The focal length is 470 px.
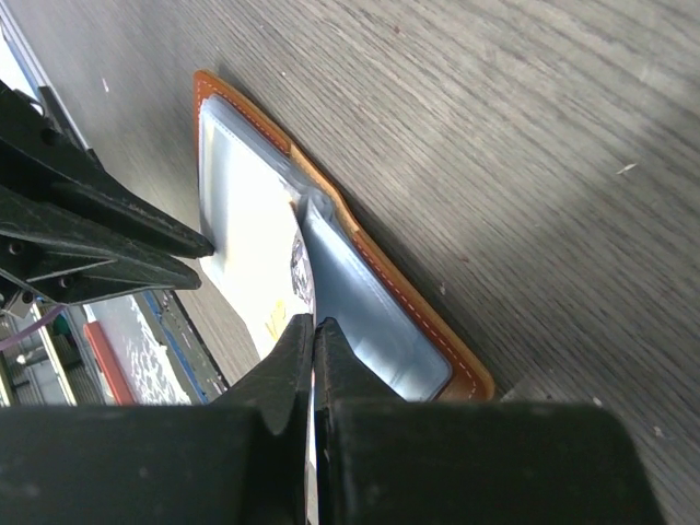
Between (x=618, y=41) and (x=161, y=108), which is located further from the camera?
(x=161, y=108)

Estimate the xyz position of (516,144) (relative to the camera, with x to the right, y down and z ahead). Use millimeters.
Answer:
(34, -24, 100)

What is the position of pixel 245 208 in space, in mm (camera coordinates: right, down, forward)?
(-39, -20, 176)

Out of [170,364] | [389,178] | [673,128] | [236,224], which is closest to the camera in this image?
[673,128]

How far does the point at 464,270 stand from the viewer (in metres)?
0.12

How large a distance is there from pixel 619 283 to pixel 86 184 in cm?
19.4

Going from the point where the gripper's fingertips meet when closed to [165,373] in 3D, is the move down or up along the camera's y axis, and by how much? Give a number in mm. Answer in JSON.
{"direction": "down", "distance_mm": 90}

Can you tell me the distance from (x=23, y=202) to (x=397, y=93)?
150 mm

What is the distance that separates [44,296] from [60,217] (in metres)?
0.05

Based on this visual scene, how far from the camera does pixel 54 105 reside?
0.47 m

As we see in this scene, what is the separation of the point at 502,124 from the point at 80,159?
17.5 cm

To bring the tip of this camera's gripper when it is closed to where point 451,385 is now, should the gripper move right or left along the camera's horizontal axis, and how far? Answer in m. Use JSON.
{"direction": "right", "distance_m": 0.038}

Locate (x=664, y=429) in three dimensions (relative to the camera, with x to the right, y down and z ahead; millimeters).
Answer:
(62, 33, 95)

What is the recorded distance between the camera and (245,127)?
6.55 inches

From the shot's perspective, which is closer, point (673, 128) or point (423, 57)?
point (673, 128)

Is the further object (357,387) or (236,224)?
(236,224)

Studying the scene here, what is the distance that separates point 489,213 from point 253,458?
87 mm

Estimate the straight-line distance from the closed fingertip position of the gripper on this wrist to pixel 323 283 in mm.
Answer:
14

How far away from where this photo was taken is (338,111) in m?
0.14

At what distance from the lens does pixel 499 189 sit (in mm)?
107

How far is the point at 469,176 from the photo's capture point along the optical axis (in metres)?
0.11

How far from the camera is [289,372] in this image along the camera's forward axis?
0.310ft

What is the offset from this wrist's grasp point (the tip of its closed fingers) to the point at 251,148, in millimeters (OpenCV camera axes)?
(-22, -59, 12)

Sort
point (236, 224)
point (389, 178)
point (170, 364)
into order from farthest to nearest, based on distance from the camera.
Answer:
point (170, 364), point (236, 224), point (389, 178)

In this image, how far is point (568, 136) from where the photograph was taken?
9.2 cm

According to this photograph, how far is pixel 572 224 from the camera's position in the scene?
97 millimetres

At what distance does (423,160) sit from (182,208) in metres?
0.20
